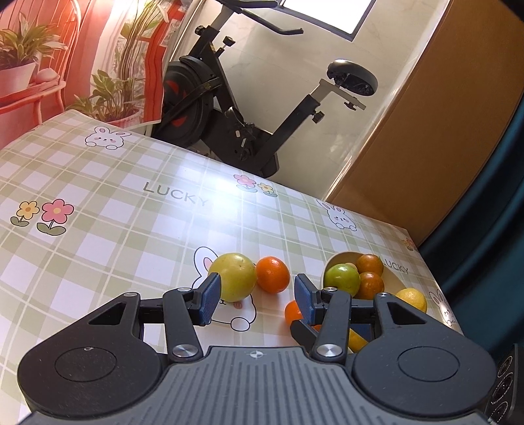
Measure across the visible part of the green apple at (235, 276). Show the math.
Real span ≈ 4.5 cm
Endpoints: (224, 254), (245, 297)
Span in the image = √((245 - 224)² + (297 - 254)²) = 48 px
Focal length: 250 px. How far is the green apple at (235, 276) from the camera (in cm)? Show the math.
Distance = focal length · real span / span in the image = 250 · 4.5 / 48 = 23.4 cm
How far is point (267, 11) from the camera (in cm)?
96.6
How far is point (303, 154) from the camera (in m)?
1.355
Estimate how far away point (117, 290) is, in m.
0.187
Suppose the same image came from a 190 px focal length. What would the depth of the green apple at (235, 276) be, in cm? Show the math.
Distance = focal length · real span / span in the image = 190 · 4.5 / 48 = 17.8 cm
